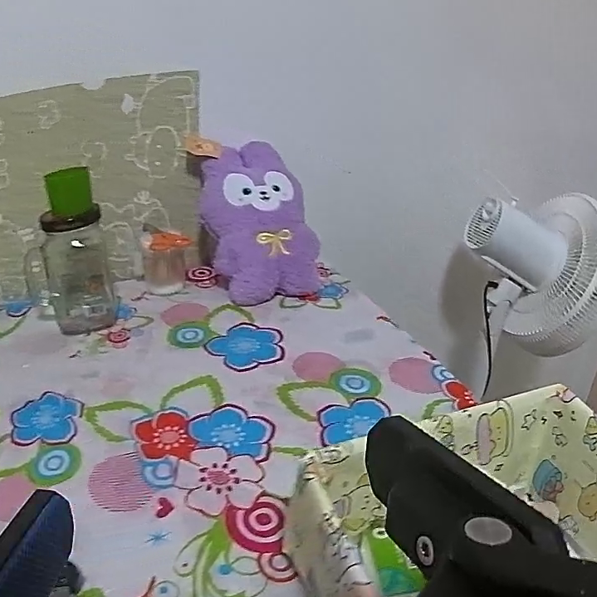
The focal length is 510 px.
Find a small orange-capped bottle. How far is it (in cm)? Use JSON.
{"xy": [166, 264], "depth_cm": 64.1}
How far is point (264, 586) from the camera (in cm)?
30.3
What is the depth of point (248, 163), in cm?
64.9
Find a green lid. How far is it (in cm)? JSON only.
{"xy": [70, 192], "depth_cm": 50.8}
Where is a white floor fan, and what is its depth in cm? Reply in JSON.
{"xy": [552, 272], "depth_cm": 72.6}
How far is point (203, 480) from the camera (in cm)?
38.4
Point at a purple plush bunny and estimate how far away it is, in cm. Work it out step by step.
Position in the image: (257, 227)
Opposite edges: (201, 226), (304, 210)
Apparent span = √((304 - 201)² + (226 - 210)²) = 104 px
Real span ≈ 13.4 cm
Depth = focal length · real span / apparent span = 510 · 13.4 / 104 = 65.7 cm
